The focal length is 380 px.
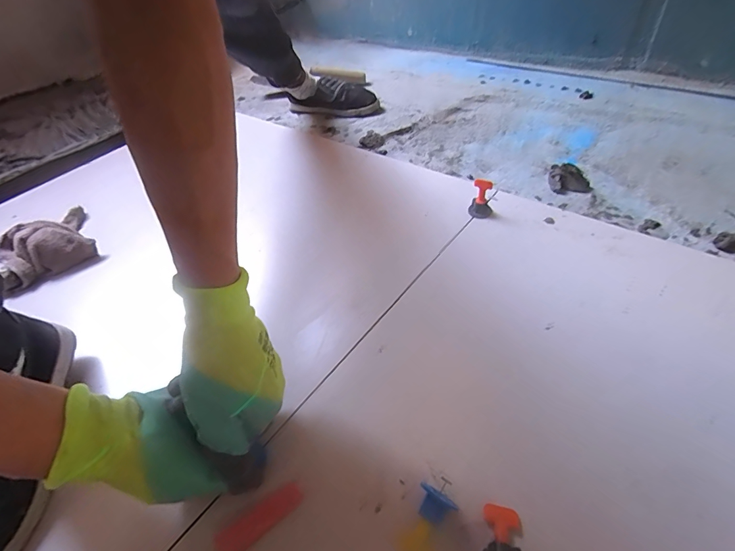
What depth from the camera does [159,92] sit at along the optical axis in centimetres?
23.2

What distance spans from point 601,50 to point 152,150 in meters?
0.99

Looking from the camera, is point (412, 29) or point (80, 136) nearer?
point (80, 136)

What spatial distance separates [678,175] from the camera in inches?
23.95

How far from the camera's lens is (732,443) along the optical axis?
327 mm

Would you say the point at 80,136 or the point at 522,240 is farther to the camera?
the point at 80,136

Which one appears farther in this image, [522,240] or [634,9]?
[634,9]

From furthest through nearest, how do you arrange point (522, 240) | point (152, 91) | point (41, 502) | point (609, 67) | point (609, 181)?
point (609, 67) > point (609, 181) > point (522, 240) > point (41, 502) > point (152, 91)

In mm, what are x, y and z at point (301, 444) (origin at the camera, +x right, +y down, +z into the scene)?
(-62, 159, 356)

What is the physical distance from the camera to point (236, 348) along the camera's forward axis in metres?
0.27

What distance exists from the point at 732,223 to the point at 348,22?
1146 mm

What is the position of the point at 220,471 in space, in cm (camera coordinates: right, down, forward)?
(-11.1, 14.8, 28.4)

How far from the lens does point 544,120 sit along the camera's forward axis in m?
0.83

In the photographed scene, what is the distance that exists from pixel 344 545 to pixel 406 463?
3.11 inches

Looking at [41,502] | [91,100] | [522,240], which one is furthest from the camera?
[91,100]

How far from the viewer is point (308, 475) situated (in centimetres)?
33.6

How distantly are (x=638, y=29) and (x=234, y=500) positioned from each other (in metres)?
1.07

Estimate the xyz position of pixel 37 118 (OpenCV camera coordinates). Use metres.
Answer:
(-0.874, -0.415, 0.997)

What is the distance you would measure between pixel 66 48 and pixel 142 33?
4.542ft

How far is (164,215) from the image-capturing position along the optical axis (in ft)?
0.86

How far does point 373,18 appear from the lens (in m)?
1.15

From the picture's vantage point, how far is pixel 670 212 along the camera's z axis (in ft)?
1.87

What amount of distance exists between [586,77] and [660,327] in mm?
724
